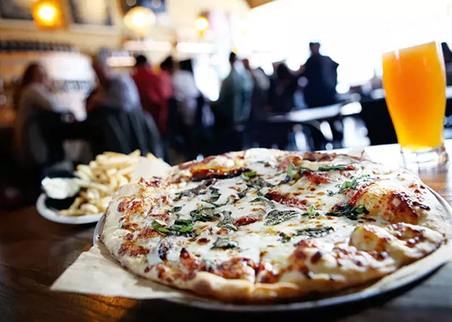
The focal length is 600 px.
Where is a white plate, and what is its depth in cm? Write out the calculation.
Location: (63, 218)
Edge pixels: (36, 207), (96, 222)
Apparent size = √((96 - 36)² + (222 - 207)²) = 62 px
Real size ≈ 7.8 cm
Depth = focal length · real size / apparent size = 600 · 7.8 / 62 = 75.5 cm
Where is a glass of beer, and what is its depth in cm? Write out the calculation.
Location: (417, 101)
Edge pixels: (412, 47), (423, 166)
Apparent size = √((423 - 412)² + (166 - 47)²) = 120 px
Real size ≈ 15.1 cm
Depth = focal length · real size / apparent size = 600 · 15.1 / 120 = 75.5 cm
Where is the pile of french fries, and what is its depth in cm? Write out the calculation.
Location: (102, 181)
Edge pixels: (62, 215), (138, 149)
Apparent size = √((138 - 62)² + (215 - 149)²) = 101 px
Real size ≈ 13.9 cm
Depth = focal length · real size / apparent size = 600 · 13.9 / 101 = 82.6 cm
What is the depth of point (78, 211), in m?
0.757
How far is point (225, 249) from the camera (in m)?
0.548
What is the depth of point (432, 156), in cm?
74.4
